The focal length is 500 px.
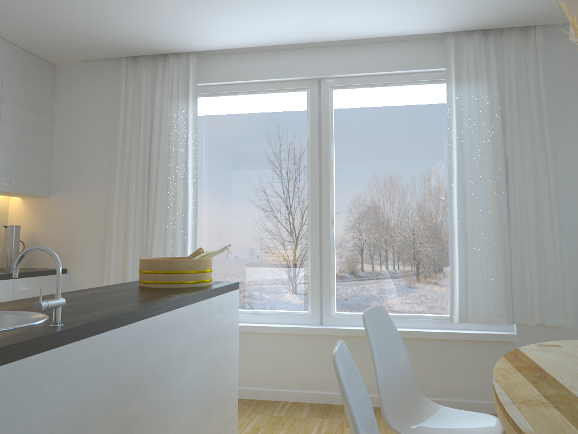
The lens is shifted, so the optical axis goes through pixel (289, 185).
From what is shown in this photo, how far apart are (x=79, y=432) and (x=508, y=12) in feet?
11.1

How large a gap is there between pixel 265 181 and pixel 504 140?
5.94ft

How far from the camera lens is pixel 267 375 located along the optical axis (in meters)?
3.75

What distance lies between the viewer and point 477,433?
1887 millimetres

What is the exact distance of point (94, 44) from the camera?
391cm

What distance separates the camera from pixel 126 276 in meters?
3.93

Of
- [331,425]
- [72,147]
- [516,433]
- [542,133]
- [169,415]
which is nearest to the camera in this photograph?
[516,433]

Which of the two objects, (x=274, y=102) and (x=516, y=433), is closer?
(x=516, y=433)

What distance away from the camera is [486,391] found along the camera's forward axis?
3450mm

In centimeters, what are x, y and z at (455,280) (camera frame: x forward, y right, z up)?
(351, 117, -67)

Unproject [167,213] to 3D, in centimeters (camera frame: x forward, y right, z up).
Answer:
(394, -96, -22)

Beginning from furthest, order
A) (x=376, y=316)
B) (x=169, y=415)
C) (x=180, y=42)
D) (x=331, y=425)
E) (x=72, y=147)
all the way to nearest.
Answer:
(x=72, y=147)
(x=180, y=42)
(x=331, y=425)
(x=376, y=316)
(x=169, y=415)

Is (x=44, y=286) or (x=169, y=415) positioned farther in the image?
(x=44, y=286)

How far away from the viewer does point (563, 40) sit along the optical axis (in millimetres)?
3603

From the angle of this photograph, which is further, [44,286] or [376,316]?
[44,286]

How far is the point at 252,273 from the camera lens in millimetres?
3952

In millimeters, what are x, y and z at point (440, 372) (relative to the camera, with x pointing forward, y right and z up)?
(3520, 1068, -1314)

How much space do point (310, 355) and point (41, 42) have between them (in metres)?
3.15

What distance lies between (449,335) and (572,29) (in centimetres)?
249

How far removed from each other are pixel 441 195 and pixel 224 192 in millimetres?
1701

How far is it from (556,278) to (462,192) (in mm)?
832

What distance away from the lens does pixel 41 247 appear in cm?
138

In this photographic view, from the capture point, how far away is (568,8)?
1.49 meters
